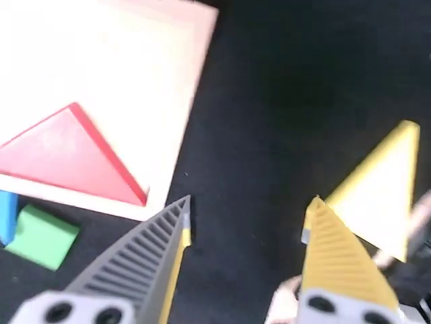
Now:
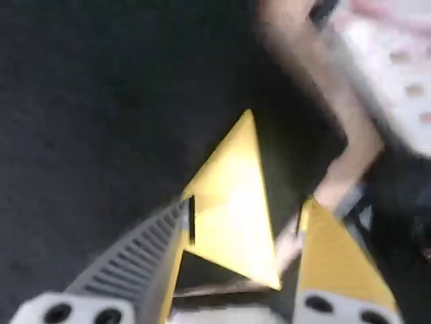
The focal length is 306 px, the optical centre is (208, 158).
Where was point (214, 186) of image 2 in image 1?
[363, 173]
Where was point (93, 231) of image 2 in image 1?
[260, 216]
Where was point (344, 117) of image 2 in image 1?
out of view
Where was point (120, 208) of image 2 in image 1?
[286, 195]
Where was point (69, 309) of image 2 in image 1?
on the gripper
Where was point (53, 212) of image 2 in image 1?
[234, 200]
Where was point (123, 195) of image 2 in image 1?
[291, 184]
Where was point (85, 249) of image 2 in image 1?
[248, 232]
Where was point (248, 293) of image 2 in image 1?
hidden
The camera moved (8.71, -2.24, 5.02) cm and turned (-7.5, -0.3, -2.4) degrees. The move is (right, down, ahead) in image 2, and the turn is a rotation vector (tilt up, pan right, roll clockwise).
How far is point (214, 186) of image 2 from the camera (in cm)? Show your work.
Same point in image 1: (363, 173)
Lens distortion: small
Without the rotation = (363, 173) rotated by (7.5, 0.3, 2.4) degrees = (365, 139)
Disparity in x = 365 − 214 = 151 px
Pixels from centre = 365 − 208 = 157 px
Depth = (focal length × move right − pixels from centre × move ahead) / disparity = (306 × 8.71 − 157 × 5.02) / 151 = (2665.26 − 788.14) / 151 = 1877.12 / 151 = 12.4 cm
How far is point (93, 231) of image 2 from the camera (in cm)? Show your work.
Same point in image 1: (260, 216)
Lens distortion: small
Without the rotation = (260, 216) rotated by (7.5, 0.3, 2.4) degrees = (259, 177)
Disparity in x = 259 − 93 = 166 px
Pixels from centre = 259 − 208 = 51 px
Depth = (focal length × move right − pixels from centre × move ahead) / disparity = (306 × 8.71 − 51 × 5.02) / 166 = (2665.26 − 256.02) / 166 = 2409.24 / 166 = 14.5 cm
